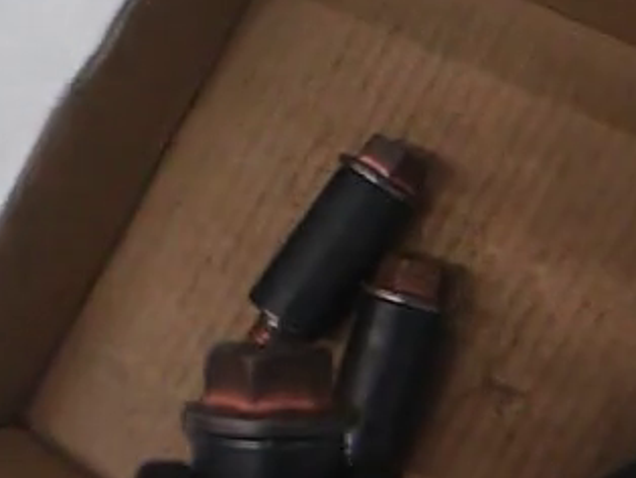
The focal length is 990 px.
farther from lens, point (242,29) or point (634,3): point (242,29)
point (545,21) distance from viewpoint: 8.5 inches
distance from camera to point (578,219): 8.3 inches
sensor-to-point (468,294) distance: 8.3 inches
lens-to-point (21,106) distance: 9.3 inches
